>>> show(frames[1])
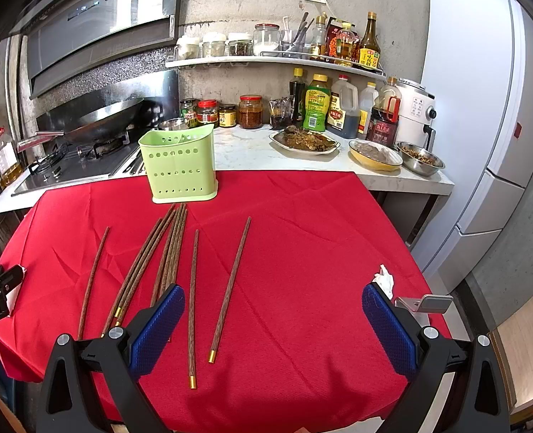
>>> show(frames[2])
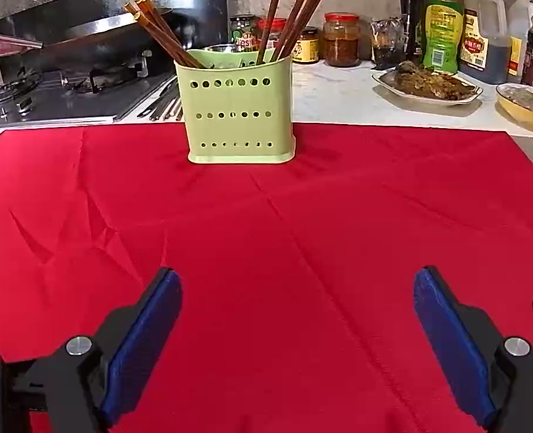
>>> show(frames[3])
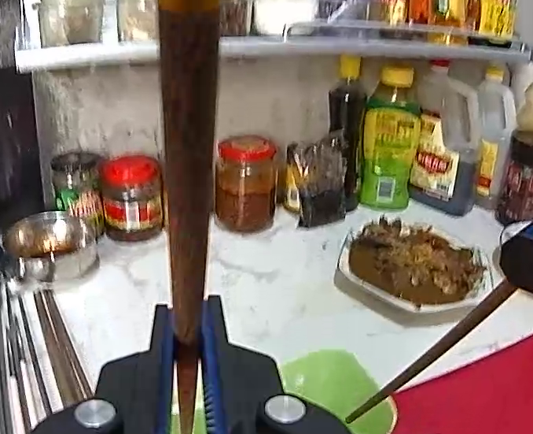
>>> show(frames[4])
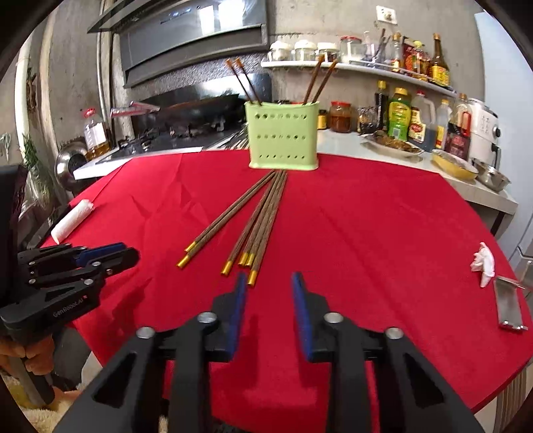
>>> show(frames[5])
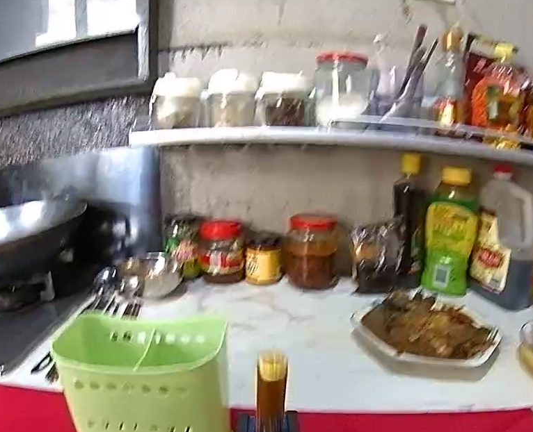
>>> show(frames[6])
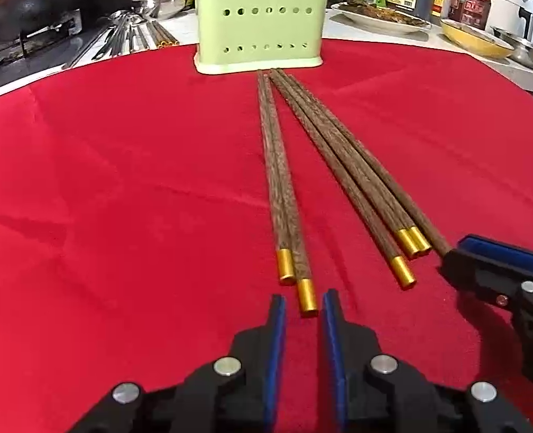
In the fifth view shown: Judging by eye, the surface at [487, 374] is 0.493 m from the camera.
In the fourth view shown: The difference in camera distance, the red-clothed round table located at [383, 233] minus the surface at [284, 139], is -0.136 m.
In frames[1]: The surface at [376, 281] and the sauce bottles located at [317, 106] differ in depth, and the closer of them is the surface at [376, 281].
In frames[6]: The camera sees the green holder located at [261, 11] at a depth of 0.280 m.
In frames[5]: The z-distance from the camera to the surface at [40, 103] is 0.780 m.
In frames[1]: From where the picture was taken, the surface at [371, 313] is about 0.094 m away.
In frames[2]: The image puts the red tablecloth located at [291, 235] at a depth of 0.351 m.
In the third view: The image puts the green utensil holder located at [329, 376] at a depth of 0.311 m.
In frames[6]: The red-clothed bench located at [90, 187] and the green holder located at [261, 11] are 0.231 m apart.
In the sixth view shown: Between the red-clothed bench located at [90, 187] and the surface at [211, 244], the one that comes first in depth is the surface at [211, 244].
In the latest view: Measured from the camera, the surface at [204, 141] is 0.222 m away.
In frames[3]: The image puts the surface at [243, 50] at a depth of 0.559 m.
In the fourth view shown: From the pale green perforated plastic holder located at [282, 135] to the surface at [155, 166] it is 0.357 m.
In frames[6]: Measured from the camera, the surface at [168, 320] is 0.130 m away.
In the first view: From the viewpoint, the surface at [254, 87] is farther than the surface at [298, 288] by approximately 0.486 m.
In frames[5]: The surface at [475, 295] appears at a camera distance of 0.758 m.
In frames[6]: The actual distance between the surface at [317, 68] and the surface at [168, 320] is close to 0.307 m.
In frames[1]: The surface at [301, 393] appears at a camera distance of 0.179 m.
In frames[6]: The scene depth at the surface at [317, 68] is 0.333 m.
